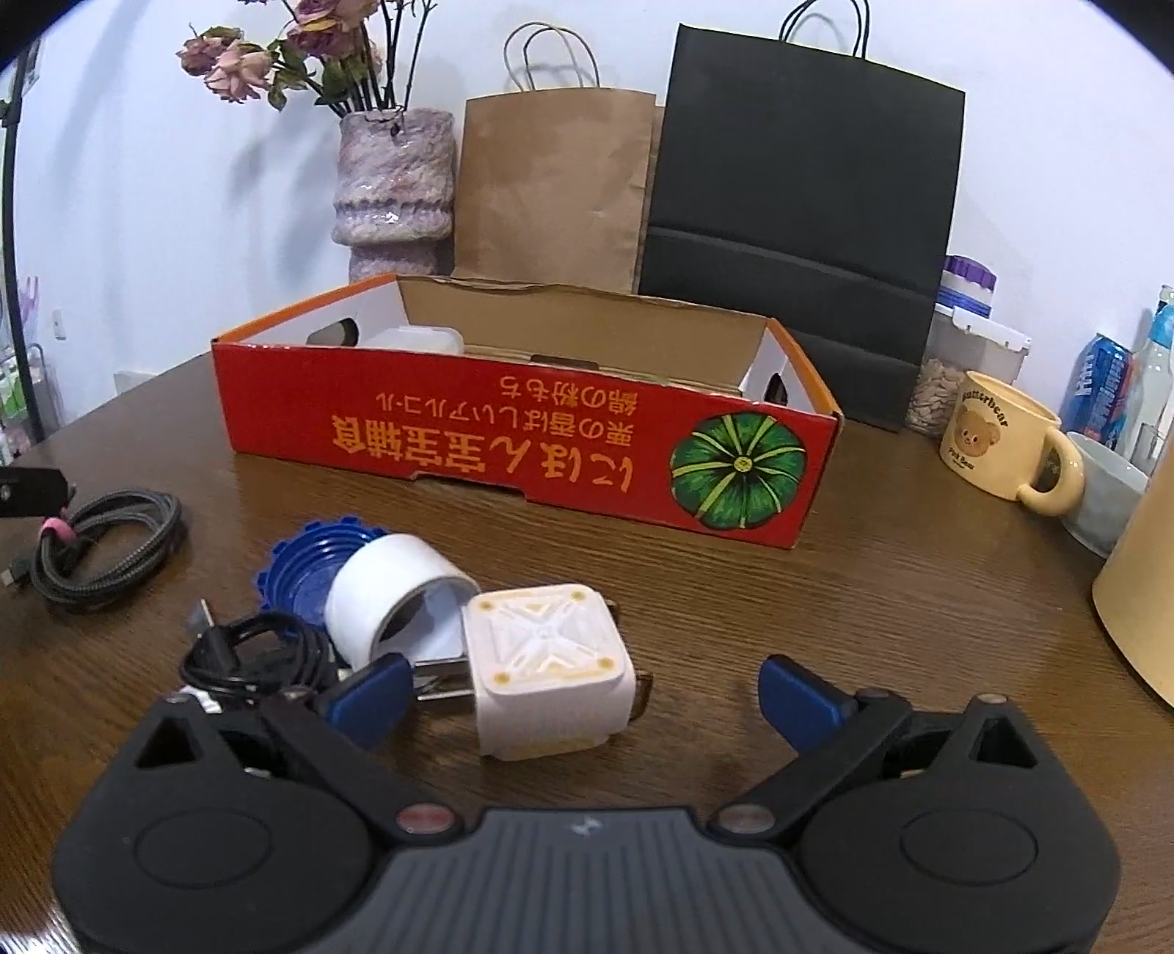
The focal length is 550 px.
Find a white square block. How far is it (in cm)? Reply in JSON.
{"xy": [547, 665], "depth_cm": 13.6}
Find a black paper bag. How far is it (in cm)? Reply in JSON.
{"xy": [800, 199], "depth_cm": 35.3}
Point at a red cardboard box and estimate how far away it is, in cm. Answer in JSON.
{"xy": [514, 456], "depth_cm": 24.4}
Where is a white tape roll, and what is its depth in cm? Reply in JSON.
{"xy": [393, 595], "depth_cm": 13.5}
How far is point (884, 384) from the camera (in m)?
0.403
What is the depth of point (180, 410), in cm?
32.7
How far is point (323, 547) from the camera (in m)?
0.188
